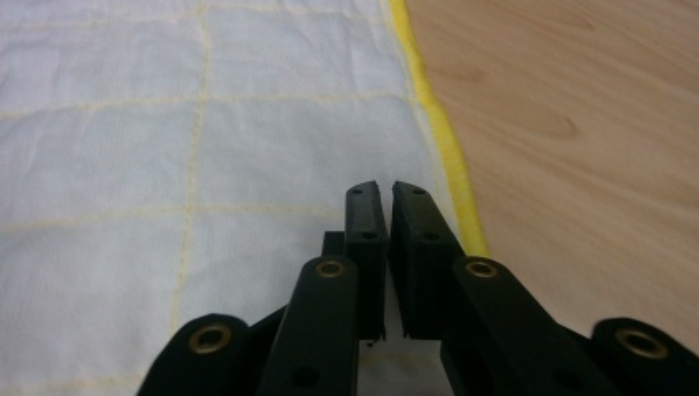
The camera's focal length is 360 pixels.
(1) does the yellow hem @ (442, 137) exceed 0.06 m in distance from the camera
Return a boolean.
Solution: true
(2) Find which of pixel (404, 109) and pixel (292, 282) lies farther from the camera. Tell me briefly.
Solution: Pixel (404, 109).
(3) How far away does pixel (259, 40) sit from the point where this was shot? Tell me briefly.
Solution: I'd estimate 0.147 m.
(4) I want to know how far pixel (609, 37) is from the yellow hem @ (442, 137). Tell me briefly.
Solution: It comes to 0.101 m.
